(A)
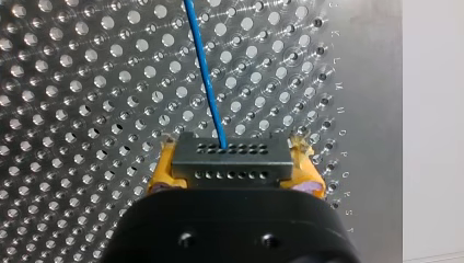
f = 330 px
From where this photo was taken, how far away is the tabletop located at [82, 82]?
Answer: 10.2 inches.
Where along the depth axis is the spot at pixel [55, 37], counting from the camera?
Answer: 9.8 inches.
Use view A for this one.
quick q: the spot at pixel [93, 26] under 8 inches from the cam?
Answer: Nope.
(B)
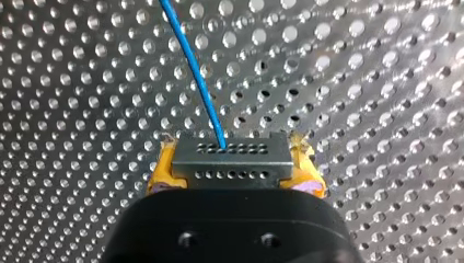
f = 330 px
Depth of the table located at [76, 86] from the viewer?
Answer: 10.6 inches.
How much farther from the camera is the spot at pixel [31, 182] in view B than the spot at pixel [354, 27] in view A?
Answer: 3.5 inches.
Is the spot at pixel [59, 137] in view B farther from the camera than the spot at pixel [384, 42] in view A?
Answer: Yep.
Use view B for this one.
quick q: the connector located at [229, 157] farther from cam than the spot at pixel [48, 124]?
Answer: Nope.
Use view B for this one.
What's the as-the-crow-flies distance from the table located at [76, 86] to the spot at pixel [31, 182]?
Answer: 5.2 inches.
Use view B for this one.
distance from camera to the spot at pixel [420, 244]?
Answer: 10.0 inches.
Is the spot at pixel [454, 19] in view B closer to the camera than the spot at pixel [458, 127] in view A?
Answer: Yep.
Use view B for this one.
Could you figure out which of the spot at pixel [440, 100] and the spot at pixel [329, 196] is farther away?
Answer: The spot at pixel [329, 196].
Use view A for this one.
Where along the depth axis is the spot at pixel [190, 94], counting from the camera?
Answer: 10.4 inches.
